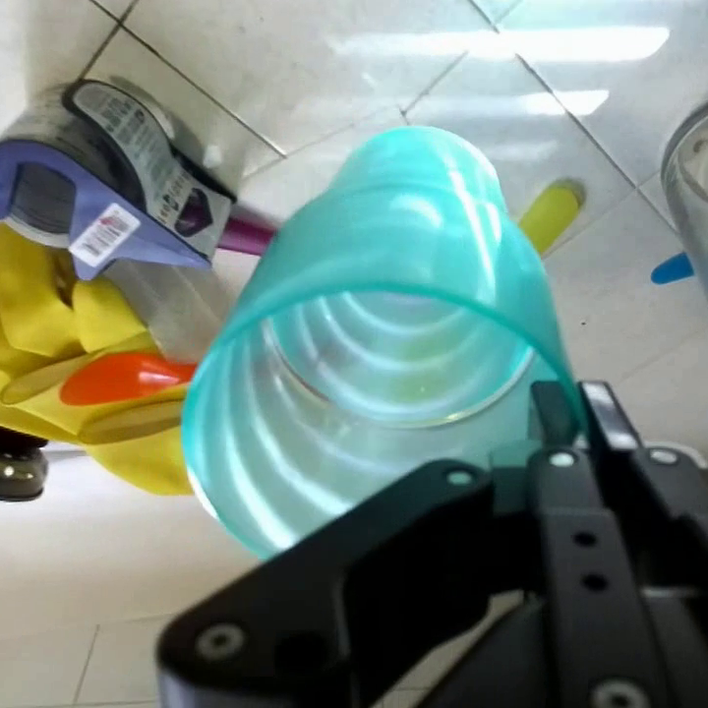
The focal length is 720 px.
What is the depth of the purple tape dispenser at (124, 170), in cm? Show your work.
Actual span: about 7.0 cm
Endpoints: (68, 249), (163, 116)
Span in pixels = sqrt((163 - 68)^2 + (249 - 116)^2) = 163 px
Depth = focal length * actual span / span in pixels = 720 * 7.0 / 163 = 30.9 cm
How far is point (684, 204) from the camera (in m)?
0.32
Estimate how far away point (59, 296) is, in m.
0.33
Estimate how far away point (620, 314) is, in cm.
41.3
